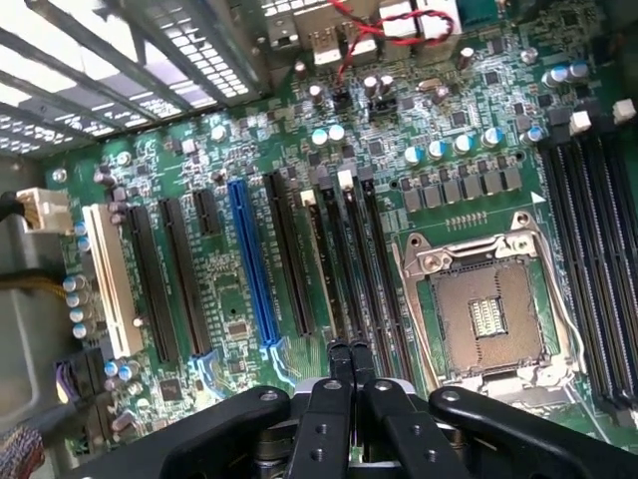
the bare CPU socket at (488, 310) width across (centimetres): 4.7
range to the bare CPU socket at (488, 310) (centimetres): 20.5
